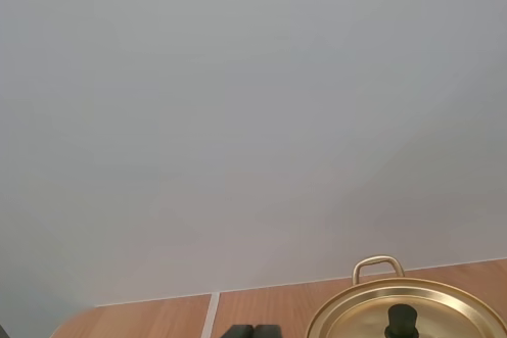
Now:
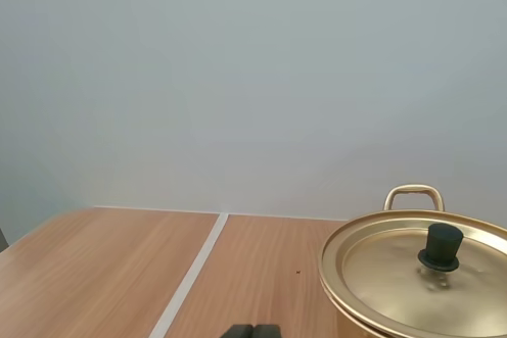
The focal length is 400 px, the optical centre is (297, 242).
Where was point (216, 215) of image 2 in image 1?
[208, 296]
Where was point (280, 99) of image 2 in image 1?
[247, 192]
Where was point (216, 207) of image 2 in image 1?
[207, 288]
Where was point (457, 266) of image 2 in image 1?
[417, 337]
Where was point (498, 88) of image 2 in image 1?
[432, 153]
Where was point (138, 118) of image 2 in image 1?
[124, 227]
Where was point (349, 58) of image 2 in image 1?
[300, 150]
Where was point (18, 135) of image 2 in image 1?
[17, 258]
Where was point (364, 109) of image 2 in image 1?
[321, 188]
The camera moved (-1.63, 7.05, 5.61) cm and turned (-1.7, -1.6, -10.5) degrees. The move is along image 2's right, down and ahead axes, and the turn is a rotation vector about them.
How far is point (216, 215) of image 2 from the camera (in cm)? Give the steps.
In image 1: (208, 296)
Lens distortion: small
Without the rotation = (208, 296) rotated by (1.7, 1.6, 10.5) degrees = (213, 268)
Parallax in y = 268 - 215 = 53 px
Pixels from centre = 268 - 242 = 26 px
Depth = (focal length * move down - pixels from centre * move ahead) / parallax = (400 * 7.05 - 26 * 5.61) / 53 = (2820 - 145.86) / 53 = 2674.14 / 53 = 50.5 cm
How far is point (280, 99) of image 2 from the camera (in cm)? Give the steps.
In image 1: (247, 192)
Lens distortion: small
Without the rotation = (247, 192) rotated by (1.7, 1.6, 10.5) degrees = (269, 173)
Parallax in y = 173 - 99 = 74 px
Pixels from centre = 173 - 242 = -69 px
Depth = (focal length * move down - pixels from centre * move ahead) / parallax = (400 * 7.05 - (-69) * 5.61) / 74 = (2820 - (-387.09)) / 74 = 3207.09 / 74 = 43.3 cm
